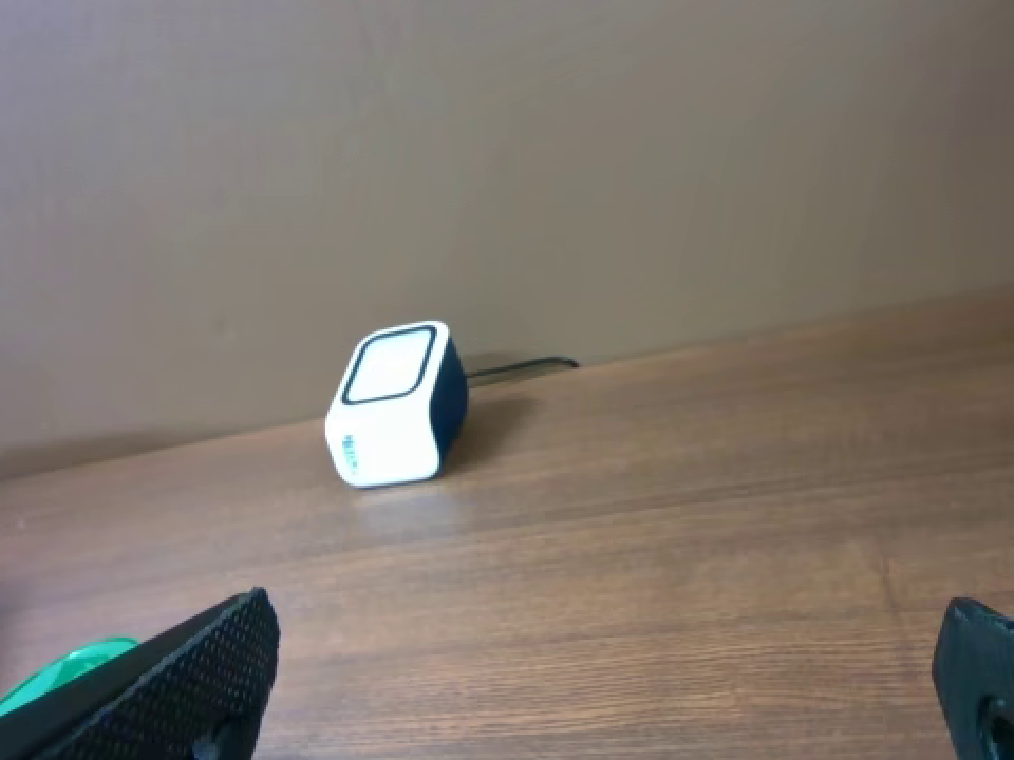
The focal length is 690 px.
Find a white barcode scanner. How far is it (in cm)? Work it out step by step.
Location: (398, 404)
Endpoints: (329, 416), (468, 393)
Apparent span = √((468 − 329)² + (416 − 393)²) = 141 px
True span ≈ 11.5 cm
Distance from the camera = focal length × true span ÷ apparent span = 690 × 11.5 ÷ 141 = 56.3 cm
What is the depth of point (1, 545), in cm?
61.2
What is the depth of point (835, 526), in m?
0.368
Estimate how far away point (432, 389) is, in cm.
51.8
